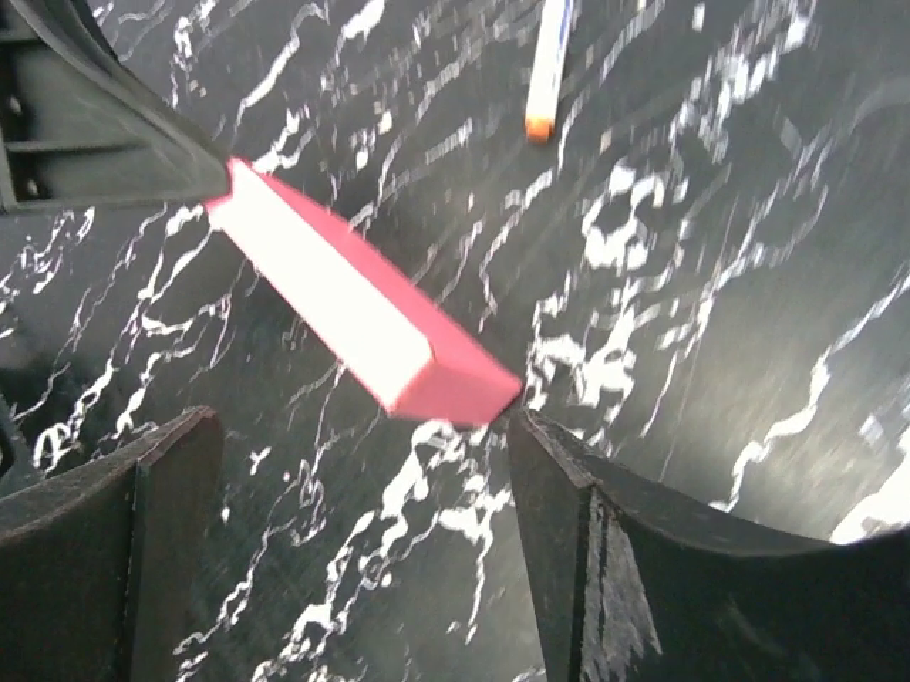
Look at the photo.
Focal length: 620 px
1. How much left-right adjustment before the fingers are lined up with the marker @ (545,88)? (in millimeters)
right 76 millimeters
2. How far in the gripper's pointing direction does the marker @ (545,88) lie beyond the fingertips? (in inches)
6.9 inches
